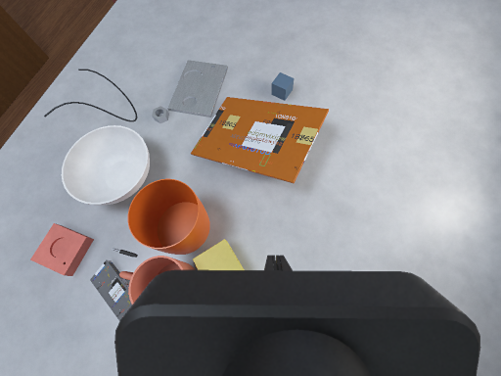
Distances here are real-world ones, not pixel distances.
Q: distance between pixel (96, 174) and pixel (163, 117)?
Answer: 0.189 m
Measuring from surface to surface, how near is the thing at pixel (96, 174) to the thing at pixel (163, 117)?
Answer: 0.073 m
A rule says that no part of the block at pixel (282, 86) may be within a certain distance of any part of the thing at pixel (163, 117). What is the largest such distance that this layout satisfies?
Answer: 0.244 m
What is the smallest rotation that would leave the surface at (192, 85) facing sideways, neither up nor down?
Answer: 83°
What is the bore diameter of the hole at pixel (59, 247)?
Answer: 0.037 m
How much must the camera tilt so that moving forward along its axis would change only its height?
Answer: 21°
